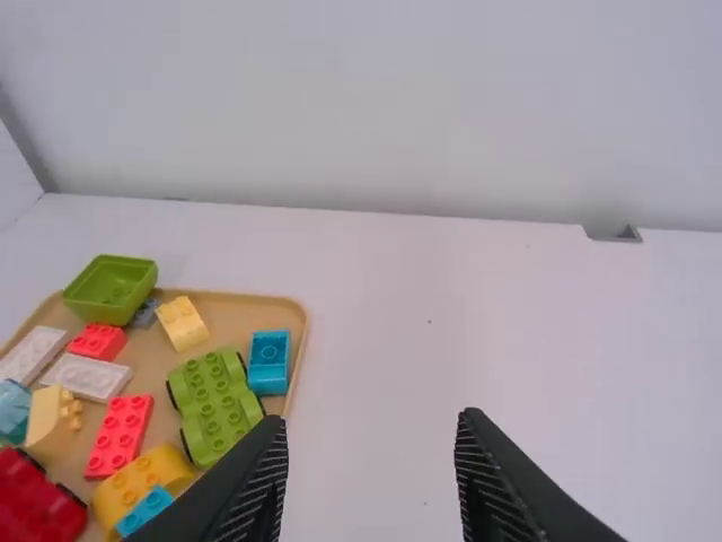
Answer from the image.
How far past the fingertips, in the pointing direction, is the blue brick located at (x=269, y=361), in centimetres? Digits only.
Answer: 23.0
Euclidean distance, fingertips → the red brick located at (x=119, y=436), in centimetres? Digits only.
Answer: 31.6
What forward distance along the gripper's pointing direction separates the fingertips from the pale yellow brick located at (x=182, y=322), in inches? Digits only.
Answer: 10.7
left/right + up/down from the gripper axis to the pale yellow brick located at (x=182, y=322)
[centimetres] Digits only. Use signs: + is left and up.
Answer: (17.3, -14.3)
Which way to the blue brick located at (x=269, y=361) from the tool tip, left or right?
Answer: left
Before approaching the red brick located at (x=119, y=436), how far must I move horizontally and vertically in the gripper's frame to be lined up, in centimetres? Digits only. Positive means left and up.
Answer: (19.1, -18.2)
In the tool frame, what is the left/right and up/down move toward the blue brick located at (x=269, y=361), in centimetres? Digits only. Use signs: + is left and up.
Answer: (8.6, -15.5)
